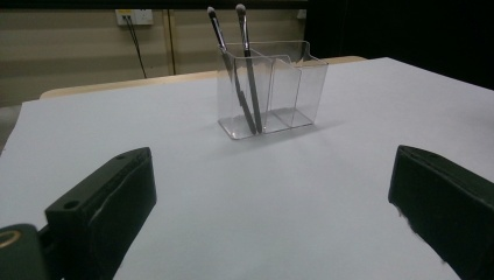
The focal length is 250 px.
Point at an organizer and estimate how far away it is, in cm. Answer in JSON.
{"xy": [269, 82], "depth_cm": 28.2}
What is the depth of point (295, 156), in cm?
28.8
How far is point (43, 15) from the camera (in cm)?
111.1
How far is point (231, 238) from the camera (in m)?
0.195
